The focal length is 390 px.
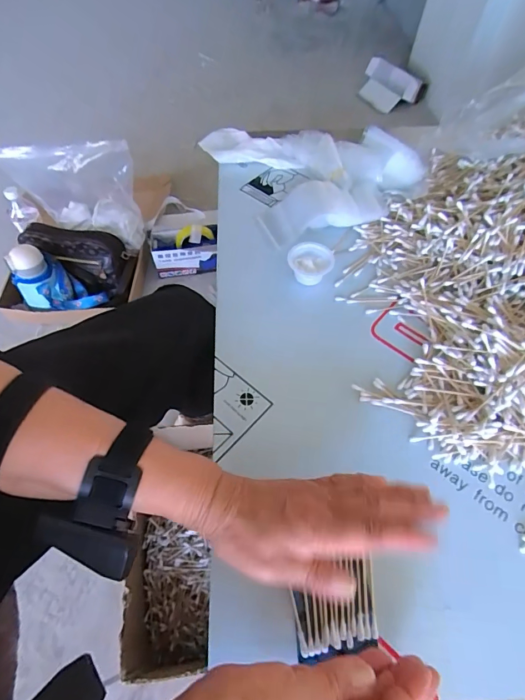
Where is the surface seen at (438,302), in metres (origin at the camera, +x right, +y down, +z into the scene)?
(0.193, -0.052, 0.425)

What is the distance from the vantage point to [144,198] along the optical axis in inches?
49.72

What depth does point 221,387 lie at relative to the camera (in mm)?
404

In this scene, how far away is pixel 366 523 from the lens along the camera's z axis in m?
0.263

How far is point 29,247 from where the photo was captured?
2.843ft

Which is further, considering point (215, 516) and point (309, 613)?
point (309, 613)

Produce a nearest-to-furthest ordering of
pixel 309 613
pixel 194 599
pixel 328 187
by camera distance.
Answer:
pixel 309 613, pixel 328 187, pixel 194 599

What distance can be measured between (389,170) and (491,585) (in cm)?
50.6

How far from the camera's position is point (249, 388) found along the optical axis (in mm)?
404

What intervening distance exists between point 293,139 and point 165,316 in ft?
1.232

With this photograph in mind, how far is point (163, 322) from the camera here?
1.362 ft

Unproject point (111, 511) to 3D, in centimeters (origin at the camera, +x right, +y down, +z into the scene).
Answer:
(-10.6, 11.3, 27.8)

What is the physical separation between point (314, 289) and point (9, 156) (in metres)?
0.753

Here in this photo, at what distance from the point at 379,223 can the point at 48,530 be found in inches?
18.91

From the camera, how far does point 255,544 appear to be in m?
0.255

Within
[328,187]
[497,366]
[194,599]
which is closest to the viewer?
[497,366]

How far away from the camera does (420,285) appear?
440mm

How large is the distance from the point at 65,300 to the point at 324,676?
2.981 feet

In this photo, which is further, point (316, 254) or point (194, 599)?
point (194, 599)

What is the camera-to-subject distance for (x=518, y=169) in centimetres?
48.1

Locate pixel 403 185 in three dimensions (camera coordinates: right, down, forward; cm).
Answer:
(20.1, -23.7, 55.1)

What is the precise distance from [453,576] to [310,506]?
149mm

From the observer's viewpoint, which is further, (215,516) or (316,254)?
(316,254)
